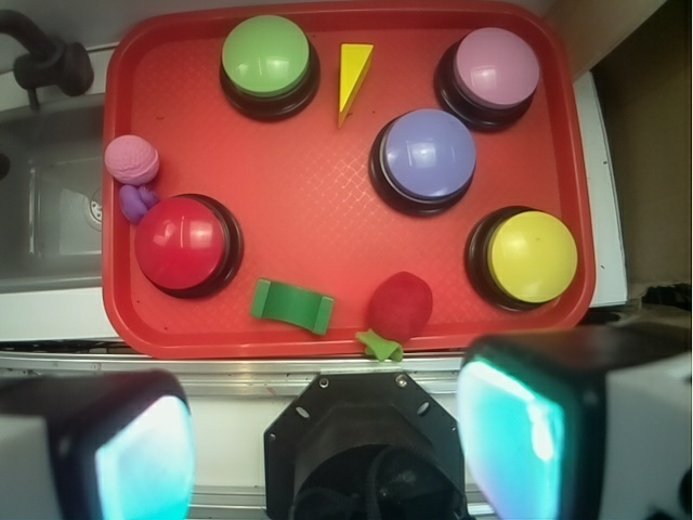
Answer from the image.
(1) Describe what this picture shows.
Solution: A red tray beside a sink holds five colorful dome buttons on black bases along with a few small toy-like objects, seen from above with a gripper at the bottom edge.
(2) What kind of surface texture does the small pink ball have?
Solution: Bumpy, ridged texture
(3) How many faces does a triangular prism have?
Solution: A triangular prism has five faces.
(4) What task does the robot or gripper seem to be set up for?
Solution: It seems to be set up to press buttons or handle small objects on a tray.
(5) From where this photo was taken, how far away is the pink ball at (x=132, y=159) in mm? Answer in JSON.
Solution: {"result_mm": 277}
